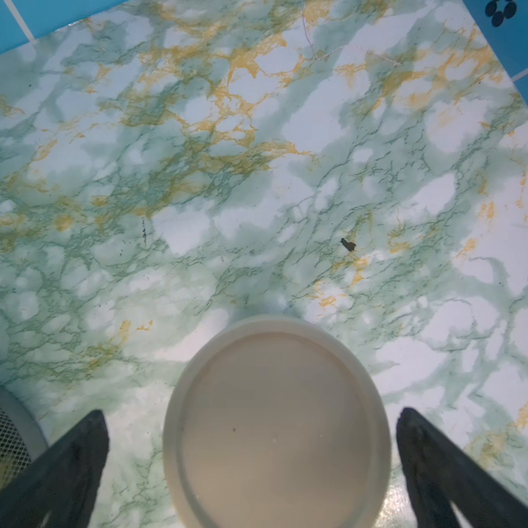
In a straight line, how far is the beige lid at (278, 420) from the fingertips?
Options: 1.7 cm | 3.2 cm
1.7 cm

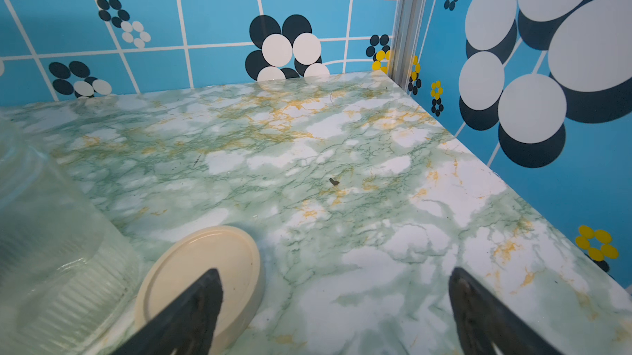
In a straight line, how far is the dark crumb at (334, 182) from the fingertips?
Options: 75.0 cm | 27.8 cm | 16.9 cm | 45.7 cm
16.9 cm

